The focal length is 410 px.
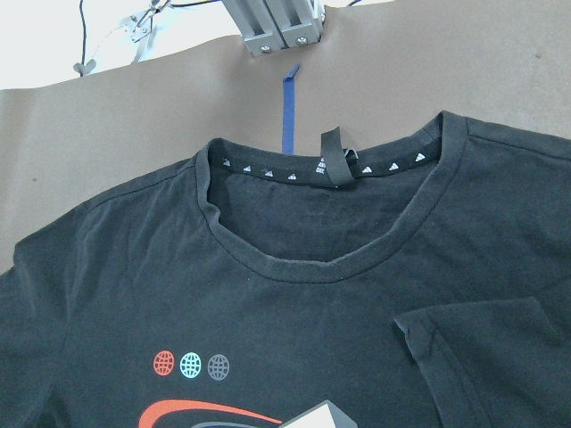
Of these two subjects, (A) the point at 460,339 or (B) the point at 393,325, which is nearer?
(A) the point at 460,339

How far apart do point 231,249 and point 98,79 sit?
25.9 centimetres

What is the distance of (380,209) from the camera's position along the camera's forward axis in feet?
0.960

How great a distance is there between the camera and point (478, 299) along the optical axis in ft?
0.835

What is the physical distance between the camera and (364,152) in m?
0.306

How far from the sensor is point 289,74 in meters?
0.352

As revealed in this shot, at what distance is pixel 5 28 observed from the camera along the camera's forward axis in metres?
0.722

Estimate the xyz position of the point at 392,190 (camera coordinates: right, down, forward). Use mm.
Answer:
(75, -16, 293)

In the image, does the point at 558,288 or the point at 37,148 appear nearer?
the point at 558,288

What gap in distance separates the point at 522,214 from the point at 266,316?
0.183 metres

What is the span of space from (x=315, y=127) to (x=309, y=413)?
20.9 centimetres

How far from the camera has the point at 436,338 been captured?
24.5 cm

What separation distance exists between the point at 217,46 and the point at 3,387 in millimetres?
360

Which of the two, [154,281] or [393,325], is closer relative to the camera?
[393,325]

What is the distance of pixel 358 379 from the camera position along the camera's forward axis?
0.865 feet

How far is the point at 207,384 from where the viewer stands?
0.968 ft

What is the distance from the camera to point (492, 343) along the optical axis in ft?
0.758

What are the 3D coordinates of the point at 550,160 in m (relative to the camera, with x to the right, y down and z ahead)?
(0.169, -0.033, 0.264)

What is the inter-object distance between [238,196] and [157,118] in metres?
0.129

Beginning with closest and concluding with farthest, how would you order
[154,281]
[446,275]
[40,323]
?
[446,275], [154,281], [40,323]

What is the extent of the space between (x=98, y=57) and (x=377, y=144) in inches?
18.96

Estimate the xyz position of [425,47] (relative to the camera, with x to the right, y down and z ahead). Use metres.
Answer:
(0.108, -0.129, 0.321)

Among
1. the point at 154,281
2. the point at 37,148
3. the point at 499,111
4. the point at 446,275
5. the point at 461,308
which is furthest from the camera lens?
the point at 37,148
